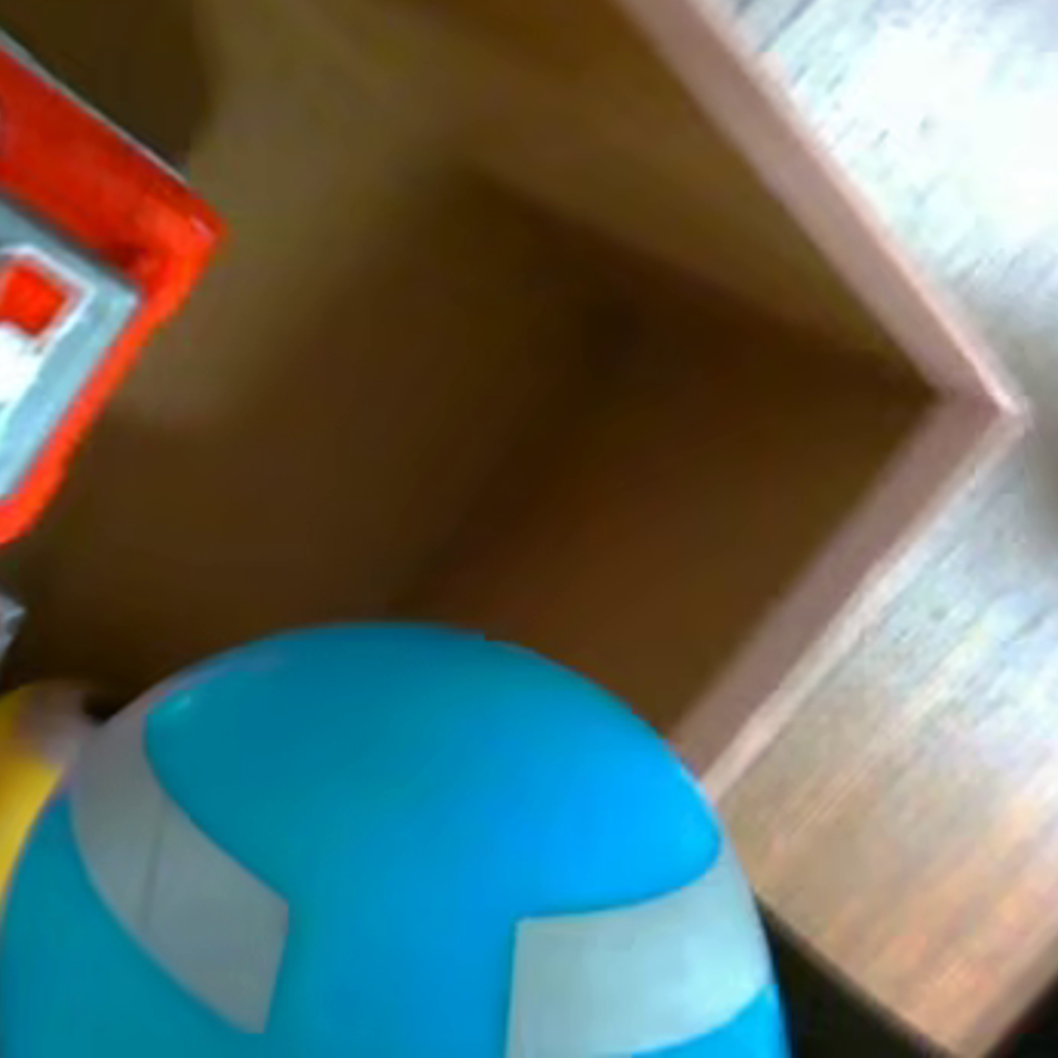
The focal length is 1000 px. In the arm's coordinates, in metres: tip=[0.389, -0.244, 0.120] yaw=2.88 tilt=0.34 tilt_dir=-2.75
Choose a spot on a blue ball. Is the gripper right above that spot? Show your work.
Blue ball: pixel (375, 847)
Where the gripper would land: (227, 524)
Offset right in the image ≈ -0.008 m, after correcting for the viewing angle (in raw pixels, the point is right of the landing spot)
Offset up in the image ≈ 0.017 m, after correcting for the viewing angle (in raw pixels, the point is below the landing spot)
Image right, in the arm's axes = (cos(yaw), sin(yaw)) = (cos(2.88), sin(2.88)) = (-0.966, 0.259)
Image up, in the arm's axes = (-sin(yaw), cos(yaw)) = (-0.259, -0.966)
Move = offset right · image right + offset up · image up = -0.008 · (-0.966, 0.259) + 0.017 · (-0.259, -0.966) = (0.003, -0.018) m
New position = tip + move = (0.389, -0.244) + (0.003, -0.018) = (0.392, -0.262) m
Length of the move = √(0.003² + (-0.018)²) = 0.018 m
Lined up (within 0.02 m)? 0.018 < 0.02, so yes
